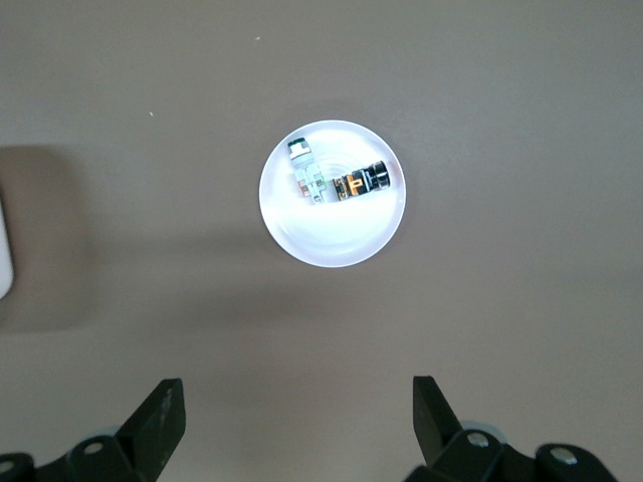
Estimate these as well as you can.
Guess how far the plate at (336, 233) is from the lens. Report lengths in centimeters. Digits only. 51.4
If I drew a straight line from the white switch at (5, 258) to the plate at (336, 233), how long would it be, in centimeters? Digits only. 44.6
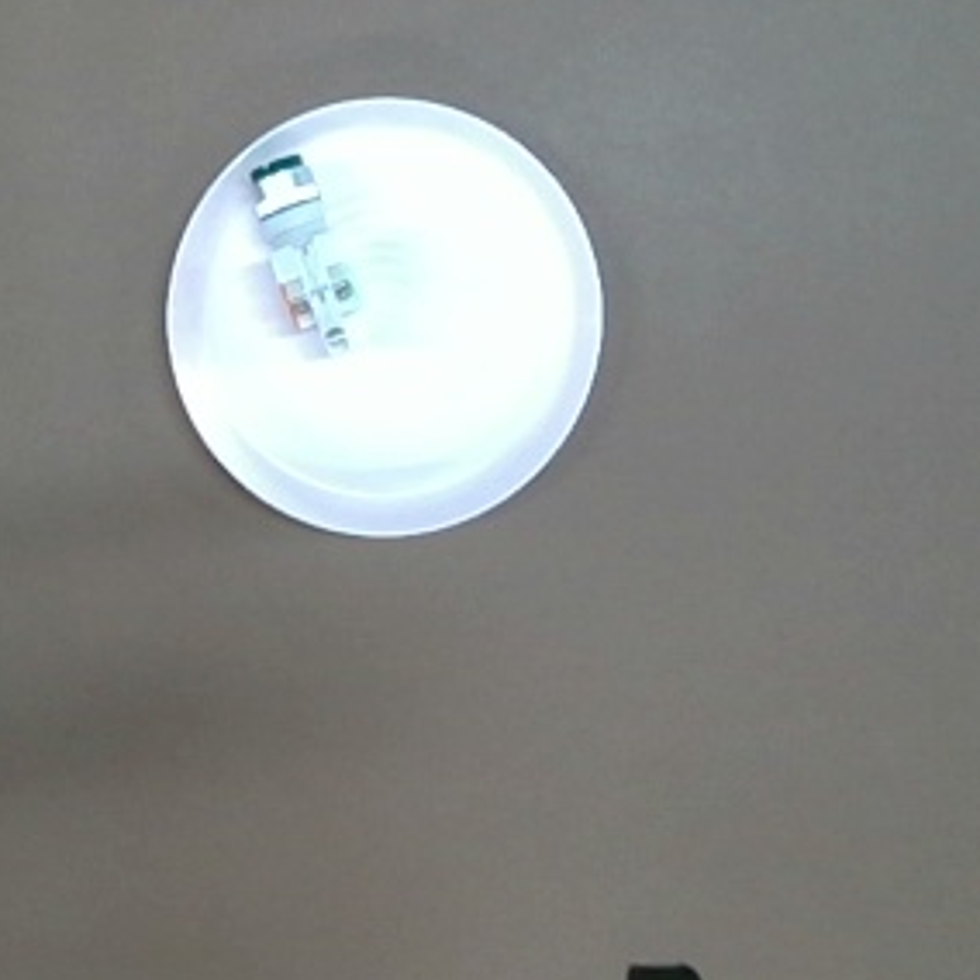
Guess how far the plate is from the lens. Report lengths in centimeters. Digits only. 59.0
